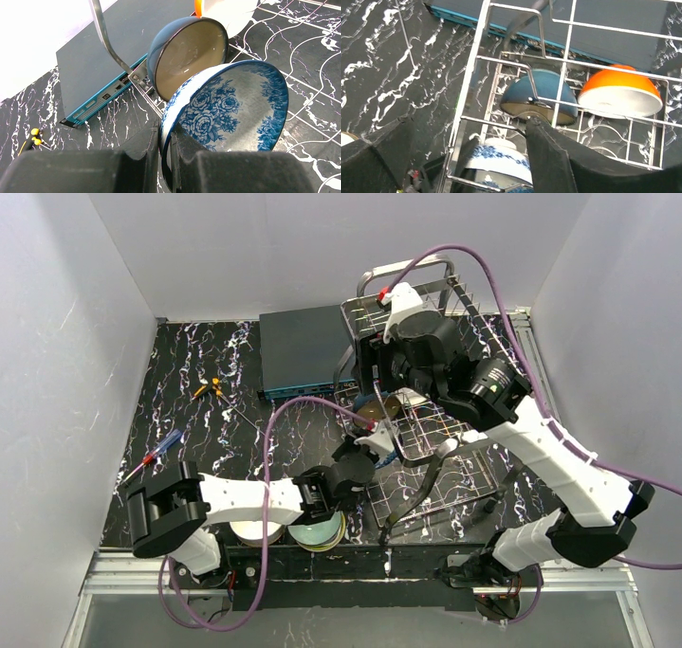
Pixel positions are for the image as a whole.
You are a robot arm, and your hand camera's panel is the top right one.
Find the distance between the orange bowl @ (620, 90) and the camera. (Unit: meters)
~0.404 m.
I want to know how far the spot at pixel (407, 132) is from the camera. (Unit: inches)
~5.3 in.
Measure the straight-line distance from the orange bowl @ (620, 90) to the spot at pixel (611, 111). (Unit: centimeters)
~6.6 cm.
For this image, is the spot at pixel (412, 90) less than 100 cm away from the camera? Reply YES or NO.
YES.
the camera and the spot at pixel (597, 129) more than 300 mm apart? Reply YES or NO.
YES.
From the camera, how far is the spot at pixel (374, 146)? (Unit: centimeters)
~9.1 cm.
